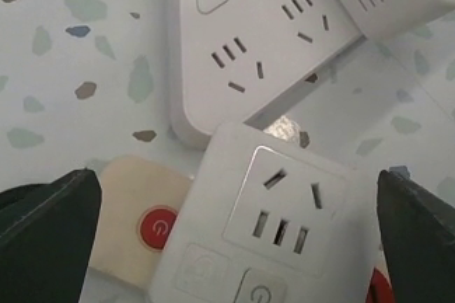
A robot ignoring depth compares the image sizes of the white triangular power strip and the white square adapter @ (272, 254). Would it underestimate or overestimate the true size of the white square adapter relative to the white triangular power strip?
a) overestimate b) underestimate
a)
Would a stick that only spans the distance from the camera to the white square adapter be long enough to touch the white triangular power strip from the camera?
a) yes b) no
b)
